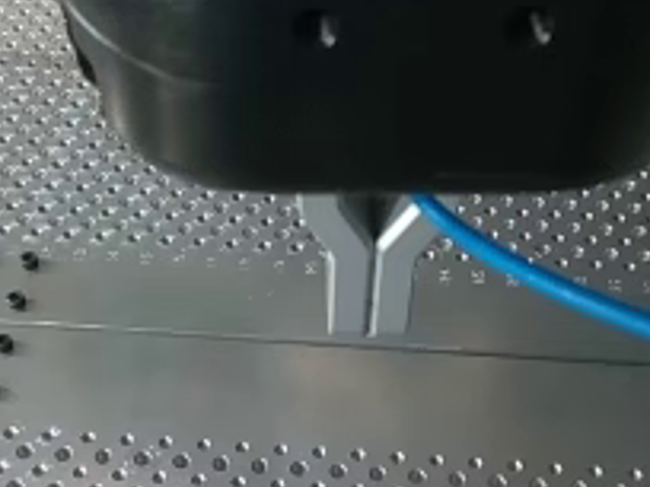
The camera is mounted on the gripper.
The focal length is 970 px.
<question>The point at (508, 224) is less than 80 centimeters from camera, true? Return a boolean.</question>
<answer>True</answer>
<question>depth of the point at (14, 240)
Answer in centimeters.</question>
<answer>58.1 centimeters.</answer>
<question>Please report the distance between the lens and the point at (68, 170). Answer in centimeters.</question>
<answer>62.4 centimeters.</answer>
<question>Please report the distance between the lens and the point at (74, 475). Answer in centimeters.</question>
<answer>47.9 centimeters.</answer>
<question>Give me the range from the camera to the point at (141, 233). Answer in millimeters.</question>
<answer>589 millimeters.</answer>
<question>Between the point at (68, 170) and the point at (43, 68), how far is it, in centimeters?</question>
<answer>10.8 centimeters.</answer>
